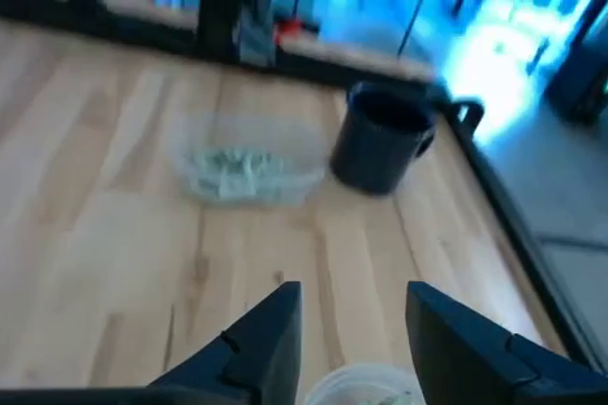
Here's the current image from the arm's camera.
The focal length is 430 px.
Counting only the direction the gripper points, the black cup at 361,150 is ahead of the jaw tips by thirty-five centimetres.
